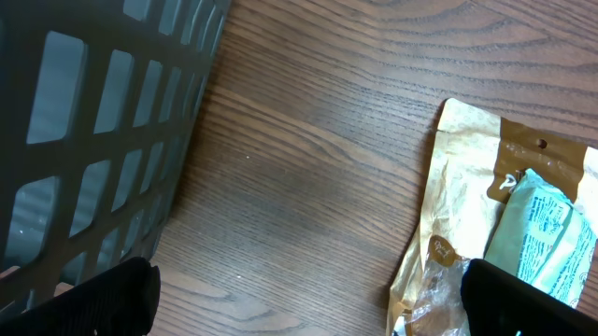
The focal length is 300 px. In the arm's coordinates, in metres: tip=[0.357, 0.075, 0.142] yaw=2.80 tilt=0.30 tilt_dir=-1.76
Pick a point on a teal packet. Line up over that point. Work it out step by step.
Teal packet: pixel (543, 243)
Spot straight below the gripper: (307, 180)
Offset right in the image ≈ 0.153 m
Offset up in the image ≈ -0.028 m
Image right, in the arm's axes = (cos(yaw), sin(yaw)) = (cos(2.80), sin(2.80)) = (-0.942, 0.335)
Image up, in the arm's axes = (-sin(yaw), cos(yaw)) = (-0.335, -0.942)
Move = offset right * image right + offset up * image up = 0.153 * (-0.942, 0.335) + (-0.028) * (-0.335, -0.942) = (-0.135, 0.078) m
New position = tip + move = (0.357, 0.075) + (-0.135, 0.078) = (0.222, 0.153) m
Distance to move = sqrt((-0.135)^2 + 0.078^2) = 0.156 m
Lined up already (within 0.02 m)? 0.156 >= 0.02, so no
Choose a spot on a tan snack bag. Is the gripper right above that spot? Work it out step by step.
Tan snack bag: pixel (489, 147)
Spot straight below the gripper: (307, 180)
Offset right in the image ≈ 0.129 m
Offset up in the image ≈ 0.030 m
Image right, in the arm's axes = (cos(yaw), sin(yaw)) = (cos(2.80), sin(2.80)) = (-0.942, 0.335)
Image up, in the arm's axes = (-sin(yaw), cos(yaw)) = (-0.335, -0.942)
Move = offset right * image right + offset up * image up = 0.129 * (-0.942, 0.335) + 0.030 * (-0.335, -0.942) = (-0.132, 0.015) m
New position = tip + move = (0.357, 0.075) + (-0.132, 0.015) = (0.225, 0.090) m
Distance to move = sqrt((-0.132)^2 + 0.015^2) = 0.133 m
Lined up (within 0.02 m)? 0.133 >= 0.02, so no
